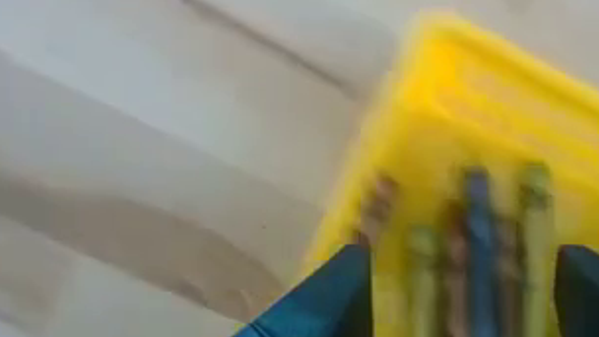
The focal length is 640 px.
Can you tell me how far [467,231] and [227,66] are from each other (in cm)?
9.3

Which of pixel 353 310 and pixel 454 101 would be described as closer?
pixel 353 310

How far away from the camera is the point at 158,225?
213mm

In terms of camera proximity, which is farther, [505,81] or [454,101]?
[454,101]

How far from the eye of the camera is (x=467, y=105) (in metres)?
0.19

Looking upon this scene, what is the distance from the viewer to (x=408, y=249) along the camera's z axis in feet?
0.69

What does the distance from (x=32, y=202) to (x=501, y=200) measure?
0.15 meters

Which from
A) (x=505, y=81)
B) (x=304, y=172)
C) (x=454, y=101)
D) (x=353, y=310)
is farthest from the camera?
(x=304, y=172)

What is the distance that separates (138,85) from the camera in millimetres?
211

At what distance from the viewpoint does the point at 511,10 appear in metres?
0.21

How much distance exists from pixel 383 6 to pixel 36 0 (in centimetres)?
10.5

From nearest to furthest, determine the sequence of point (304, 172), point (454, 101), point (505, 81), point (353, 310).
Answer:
point (353, 310), point (505, 81), point (454, 101), point (304, 172)

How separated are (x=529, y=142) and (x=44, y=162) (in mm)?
150

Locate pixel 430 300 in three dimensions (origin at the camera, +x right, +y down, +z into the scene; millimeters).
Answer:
(44, 44, 209)

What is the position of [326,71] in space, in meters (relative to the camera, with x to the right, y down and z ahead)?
(0.009, -0.031, 0.211)

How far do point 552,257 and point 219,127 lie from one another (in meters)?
0.12

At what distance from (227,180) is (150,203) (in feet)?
0.08

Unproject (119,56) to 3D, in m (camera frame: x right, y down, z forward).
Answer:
(-0.054, -0.034, 0.211)

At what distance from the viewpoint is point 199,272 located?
0.21 meters

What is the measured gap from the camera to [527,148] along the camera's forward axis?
201 millimetres

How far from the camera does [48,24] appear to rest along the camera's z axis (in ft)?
0.69

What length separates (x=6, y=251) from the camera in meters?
0.21
